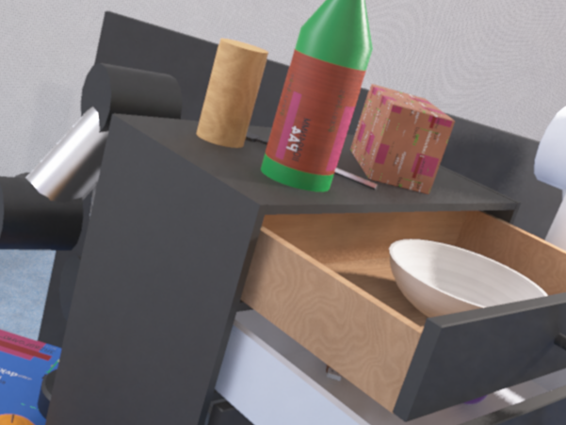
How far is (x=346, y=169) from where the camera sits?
2.554ft

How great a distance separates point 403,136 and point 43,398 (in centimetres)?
54.3

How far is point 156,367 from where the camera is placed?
679mm

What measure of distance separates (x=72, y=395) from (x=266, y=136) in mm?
323

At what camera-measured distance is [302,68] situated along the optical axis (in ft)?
2.10

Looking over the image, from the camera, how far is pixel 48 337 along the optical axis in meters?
1.37

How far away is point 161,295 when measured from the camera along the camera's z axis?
0.67 metres

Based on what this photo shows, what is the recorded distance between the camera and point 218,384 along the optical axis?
25.34 inches

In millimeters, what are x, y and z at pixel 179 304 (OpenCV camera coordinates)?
(-86, 76, 656)

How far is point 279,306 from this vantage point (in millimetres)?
592

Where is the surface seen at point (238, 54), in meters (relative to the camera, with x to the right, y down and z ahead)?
(-0.039, -0.139, 0.702)

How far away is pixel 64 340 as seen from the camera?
2.583ft

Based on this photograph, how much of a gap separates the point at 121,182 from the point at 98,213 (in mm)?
47

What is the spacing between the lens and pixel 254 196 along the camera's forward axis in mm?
603

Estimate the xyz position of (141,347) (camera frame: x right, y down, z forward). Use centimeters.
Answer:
(-12.4, 11.8, 69.4)
